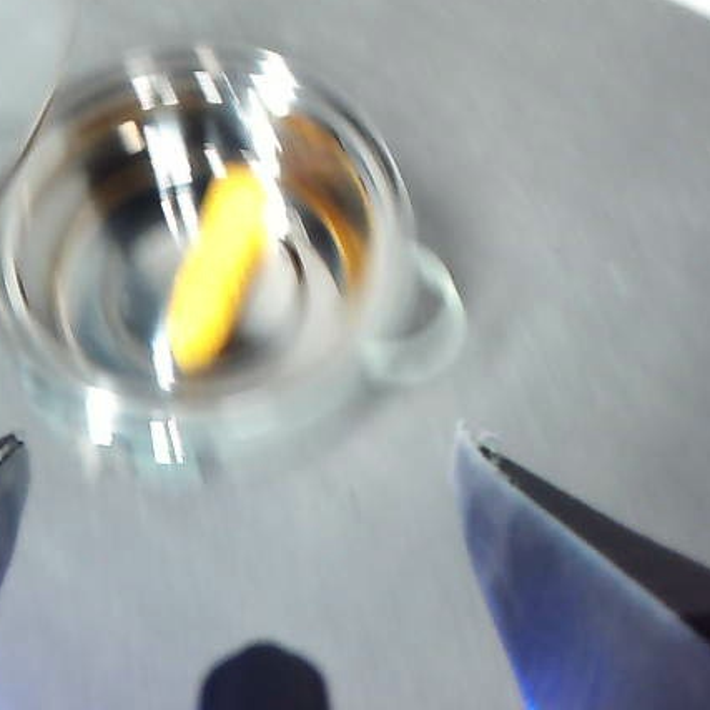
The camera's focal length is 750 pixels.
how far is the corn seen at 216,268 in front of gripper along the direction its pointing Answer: 325 mm
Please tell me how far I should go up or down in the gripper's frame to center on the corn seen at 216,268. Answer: 69 mm down
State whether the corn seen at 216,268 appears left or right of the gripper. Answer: left
